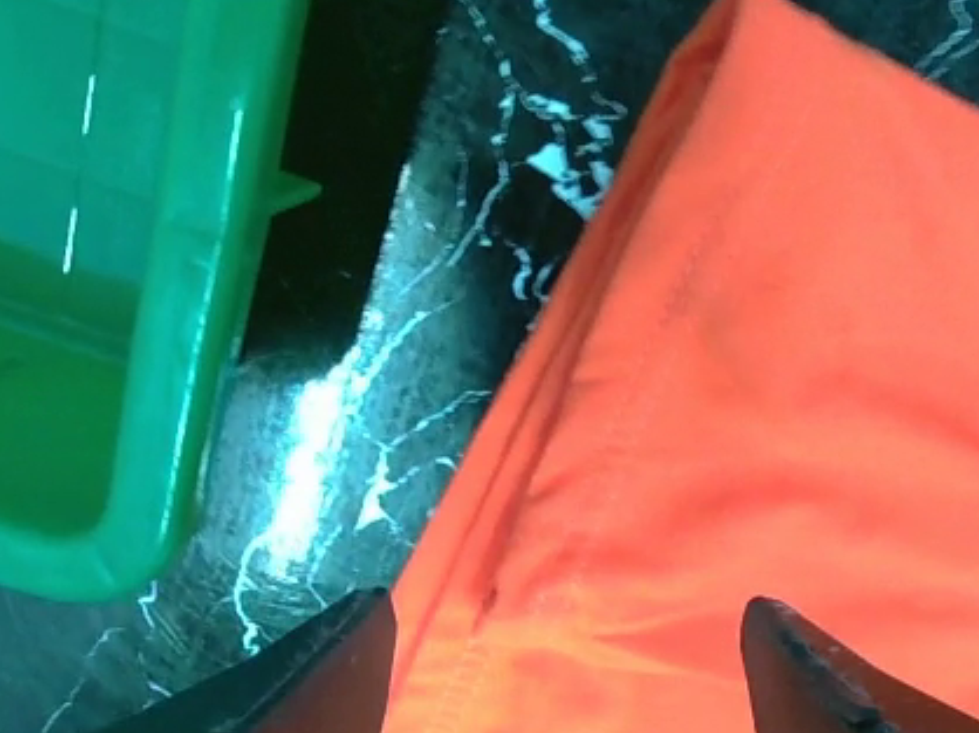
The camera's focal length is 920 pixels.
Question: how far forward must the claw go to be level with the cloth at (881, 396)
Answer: Around 0.054 meters.

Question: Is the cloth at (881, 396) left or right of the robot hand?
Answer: Right.

